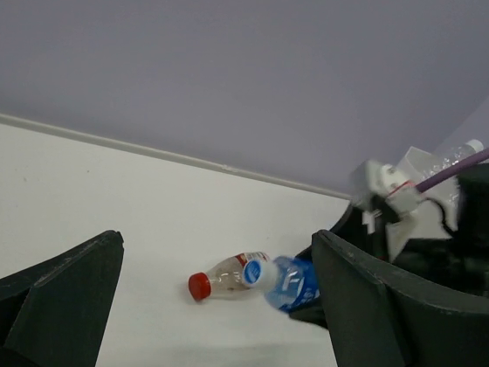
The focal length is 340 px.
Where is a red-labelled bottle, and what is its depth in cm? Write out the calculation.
Pixel: (221, 282)
Opposite edges: (222, 260), (238, 293)
Apparent size = sqrt((238 - 222)^2 + (293 - 260)^2) = 37 px
Physical size ≈ 5.7 cm
Distance from the camera = focal length * physical size / apparent size = 340 * 5.7 / 37 = 52.4 cm
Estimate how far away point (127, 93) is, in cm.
68.0
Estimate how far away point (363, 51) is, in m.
0.713
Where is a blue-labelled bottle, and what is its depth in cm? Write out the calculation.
Pixel: (286, 280)
Opposite edges: (277, 258), (283, 311)
Apparent size = sqrt((283 - 277)^2 + (311 - 258)^2) = 53 px
Physical size ≈ 5.6 cm
Distance from the camera = focal length * physical size / apparent size = 340 * 5.6 / 53 = 35.9 cm
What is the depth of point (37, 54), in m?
0.596
